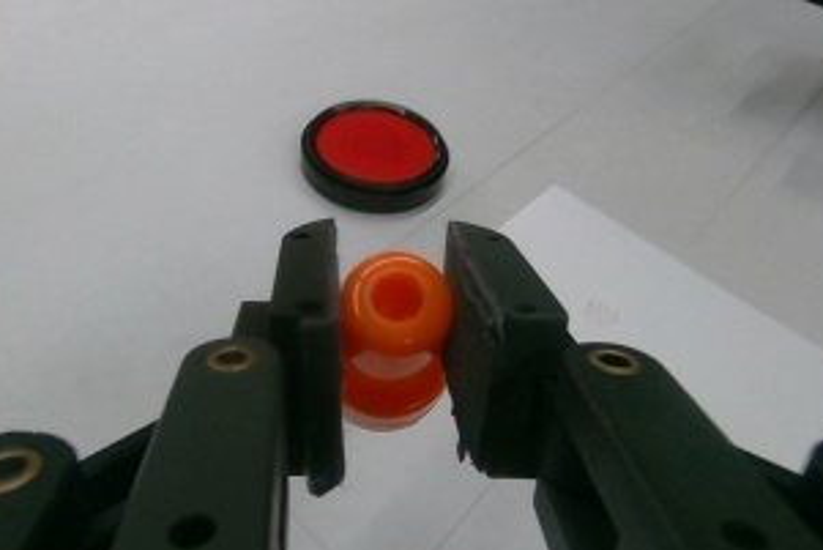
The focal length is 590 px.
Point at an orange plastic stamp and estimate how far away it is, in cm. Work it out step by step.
Pixel: (395, 291)
Edge pixels: (396, 253), (396, 428)
Span in pixels = 428 - 253 = 175 px
True span ~ 3.2 cm
Distance = focal length * true span / span in pixels = 590 * 3.2 / 175 = 10.8 cm
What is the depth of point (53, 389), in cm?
19.1
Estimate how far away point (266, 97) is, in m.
0.308
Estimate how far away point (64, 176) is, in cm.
25.5
